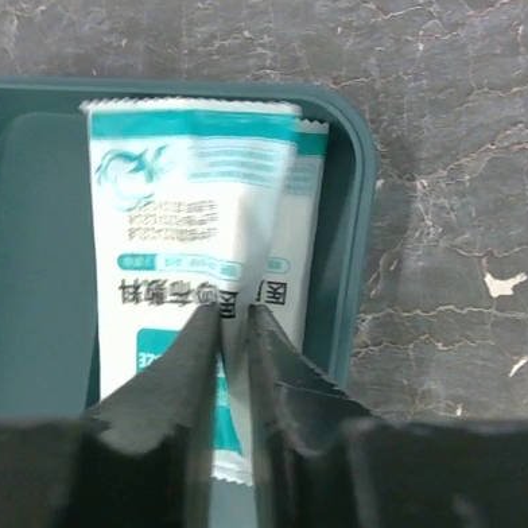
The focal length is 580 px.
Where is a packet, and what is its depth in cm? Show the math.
Pixel: (191, 156)
Edge pixels: (96, 249), (272, 237)
Size in the image = sqrt((272 - 96)^2 + (249 - 237)^2) = 176 px
True size: about 4.7 cm
Distance from the camera = focal length * true size / size in the image = 580 * 4.7 / 176 = 15.5 cm
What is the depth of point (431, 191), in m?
0.173
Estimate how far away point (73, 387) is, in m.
0.211
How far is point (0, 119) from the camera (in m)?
0.221
